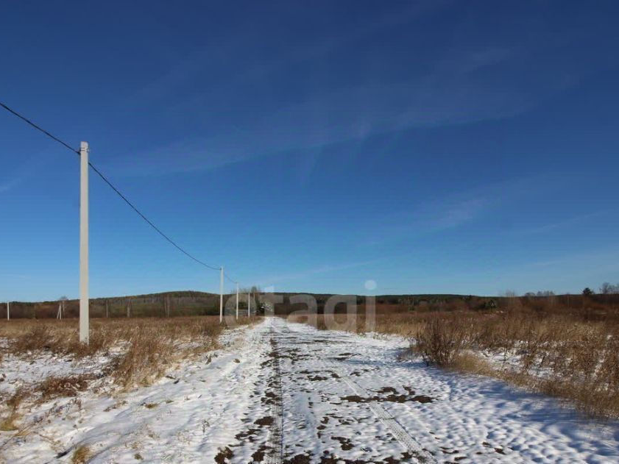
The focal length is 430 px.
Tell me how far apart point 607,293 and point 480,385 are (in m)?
76.1

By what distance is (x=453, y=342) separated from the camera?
1141 centimetres

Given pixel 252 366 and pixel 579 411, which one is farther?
pixel 252 366

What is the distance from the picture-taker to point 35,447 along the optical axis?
4.84 metres

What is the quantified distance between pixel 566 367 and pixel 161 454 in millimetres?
8218

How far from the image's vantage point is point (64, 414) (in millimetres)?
6322

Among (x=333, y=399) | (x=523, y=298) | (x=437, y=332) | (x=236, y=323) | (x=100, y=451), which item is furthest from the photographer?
(x=523, y=298)

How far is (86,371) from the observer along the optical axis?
31.7 feet

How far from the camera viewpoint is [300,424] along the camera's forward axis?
5897mm

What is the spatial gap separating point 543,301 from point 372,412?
2105 inches

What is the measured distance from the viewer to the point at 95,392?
7.77 meters

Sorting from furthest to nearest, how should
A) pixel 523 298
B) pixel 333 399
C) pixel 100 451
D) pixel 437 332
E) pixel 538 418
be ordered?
pixel 523 298 > pixel 437 332 > pixel 333 399 > pixel 538 418 > pixel 100 451

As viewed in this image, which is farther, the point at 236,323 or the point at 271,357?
the point at 236,323

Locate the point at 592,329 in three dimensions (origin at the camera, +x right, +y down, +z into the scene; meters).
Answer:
(9.73, 3.37, 14.98)

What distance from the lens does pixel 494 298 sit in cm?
6420

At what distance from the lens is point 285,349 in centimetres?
1692

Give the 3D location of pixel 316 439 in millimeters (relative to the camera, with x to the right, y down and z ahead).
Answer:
(85, 2543, 5241)

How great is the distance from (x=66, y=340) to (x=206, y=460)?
40.5ft

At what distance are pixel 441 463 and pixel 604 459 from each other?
1.61 metres

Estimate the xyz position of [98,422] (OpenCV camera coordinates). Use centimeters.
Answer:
(-301, 272, 604)

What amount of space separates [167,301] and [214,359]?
65.5 metres

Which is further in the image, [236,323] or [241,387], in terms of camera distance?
[236,323]

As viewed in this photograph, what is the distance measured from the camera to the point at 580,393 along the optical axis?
6.50m
